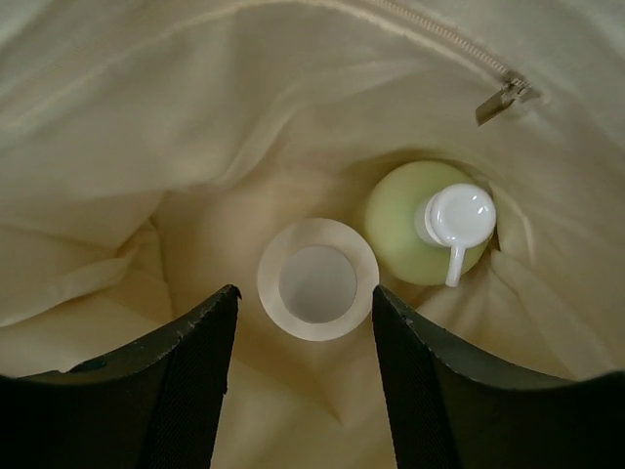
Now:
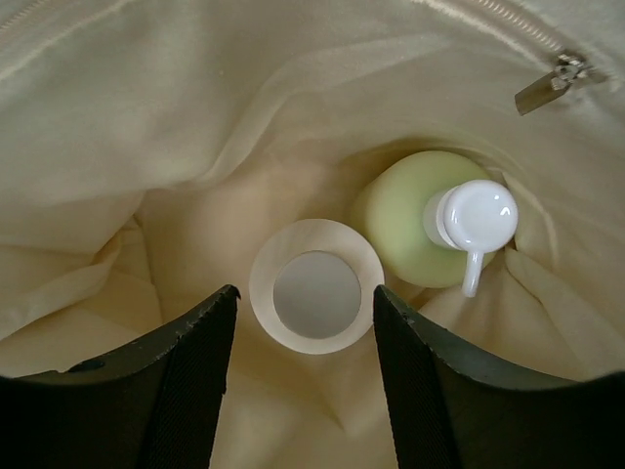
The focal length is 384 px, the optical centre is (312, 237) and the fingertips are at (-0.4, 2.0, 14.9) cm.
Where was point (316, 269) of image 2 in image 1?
[318, 260]
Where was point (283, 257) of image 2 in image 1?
[289, 249]
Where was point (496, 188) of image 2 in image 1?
[475, 190]
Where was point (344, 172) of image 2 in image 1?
[346, 180]
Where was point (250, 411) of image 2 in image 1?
[253, 397]
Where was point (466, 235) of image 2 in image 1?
[450, 233]
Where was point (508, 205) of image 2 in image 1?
[485, 205]
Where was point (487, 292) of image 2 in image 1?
[476, 291]
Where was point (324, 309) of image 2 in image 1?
[324, 296]
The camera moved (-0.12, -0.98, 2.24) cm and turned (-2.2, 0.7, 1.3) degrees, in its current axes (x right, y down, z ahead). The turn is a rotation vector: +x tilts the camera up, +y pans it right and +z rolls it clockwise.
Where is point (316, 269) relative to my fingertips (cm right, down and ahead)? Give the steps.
In image 1: (318, 260)
Lens distortion: small
With the camera's turn undone = (318, 260) rotated by (2.2, -0.7, -1.3) degrees = (314, 245)
Disparity in y = 245 - 269 = -24 px
Pixels from centre = 245 - 237 = 8 px
Depth = (focal length × move down - pixels from centre × move ahead) / disparity = (384 × (-0.98) - 8 × 2.24) / (-24) = (-376.32 - 17.92) / (-24) = -394.24 / (-24) = 16.4 cm
Right of the camera = (x - centre x) × depth / focal length = (316 - 312) × 16.4 / 384 = 0.2 cm
Down from the camera = (y - centre y) × depth / focal length = (269 - 237) × 16.4 / 384 = 1.4 cm
From the fingertips = (right, down, depth) - fingertips = (0.2, 1.4, 16.4) - (-0.4, 2.0, 14.9) = (0.6, -0.6, 1.5) cm
Would the fingertips close on that exact spot? maybe
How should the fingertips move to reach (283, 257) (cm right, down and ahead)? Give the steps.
In image 1: (289, 249)
Lens distortion: small
With the camera's turn undone = (289, 249) rotated by (2.2, -0.7, -1.3) degrees = (284, 235)
Disparity in y = 235 - 257 = -22 px
Pixels from centre = 235 - 237 = -2 px
Depth = (focal length × move down - pixels from centre × move ahead) / disparity = (384 × (-0.98) - (-2) × 2.24) / (-22) = (-376.32 - (-4.48)) / (-22) = -371.84 / (-22) = 16.9 cm
Right of the camera = (x - centre x) × depth / focal length = (283 - 312) × 16.9 / 384 = -1.3 cm
Down from the camera = (y - centre y) × depth / focal length = (257 - 237) × 16.9 / 384 = 0.9 cm
From the fingertips = (right, down, depth) - fingertips = (-1.3, 0.9, 16.9) - (-0.4, 2.0, 14.9) = (-0.9, -1.1, 2.0) cm
Would the fingertips close on that exact spot? no
